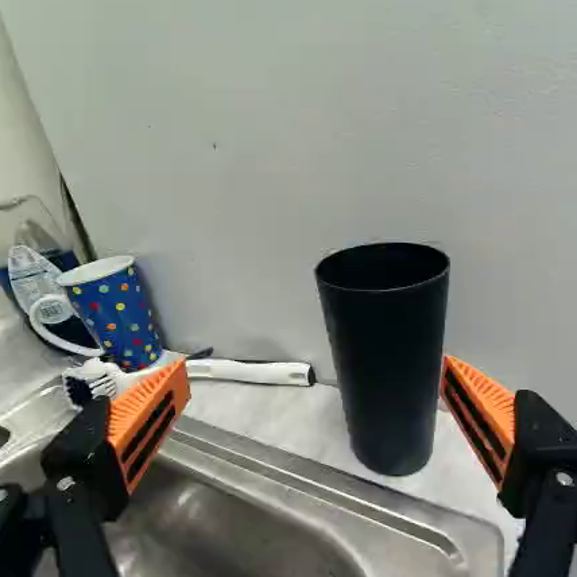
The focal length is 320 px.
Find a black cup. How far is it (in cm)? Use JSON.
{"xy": [405, 313], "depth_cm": 18.4}
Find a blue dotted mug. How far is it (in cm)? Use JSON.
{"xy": [105, 294], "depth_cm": 37.8}
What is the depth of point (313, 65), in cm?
23.2
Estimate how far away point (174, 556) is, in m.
0.375
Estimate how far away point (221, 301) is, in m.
0.386
